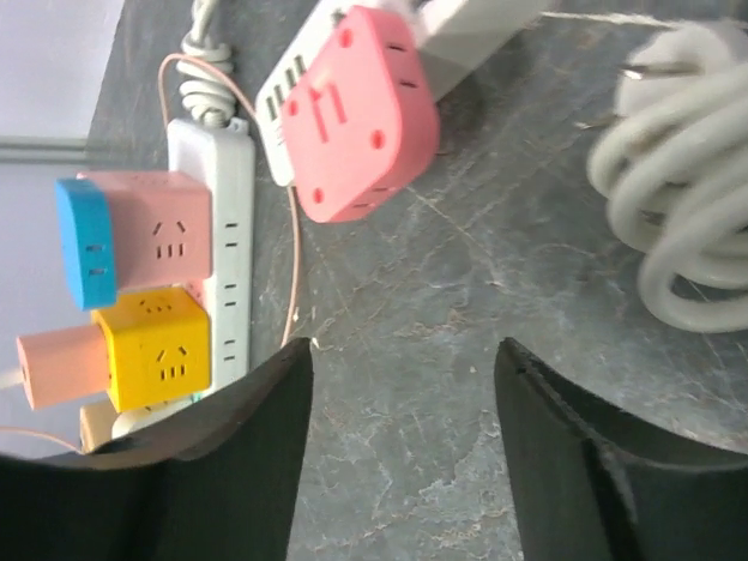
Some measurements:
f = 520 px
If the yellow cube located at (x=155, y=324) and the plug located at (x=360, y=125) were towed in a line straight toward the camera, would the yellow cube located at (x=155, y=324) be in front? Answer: no
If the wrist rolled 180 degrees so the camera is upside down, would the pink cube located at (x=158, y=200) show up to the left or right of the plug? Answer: right
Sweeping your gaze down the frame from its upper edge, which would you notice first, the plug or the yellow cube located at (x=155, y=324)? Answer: the plug
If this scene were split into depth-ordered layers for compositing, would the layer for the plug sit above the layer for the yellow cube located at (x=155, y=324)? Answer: yes
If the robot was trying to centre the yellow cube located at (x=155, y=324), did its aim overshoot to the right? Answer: yes
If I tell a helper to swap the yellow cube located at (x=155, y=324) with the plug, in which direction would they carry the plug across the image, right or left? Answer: left
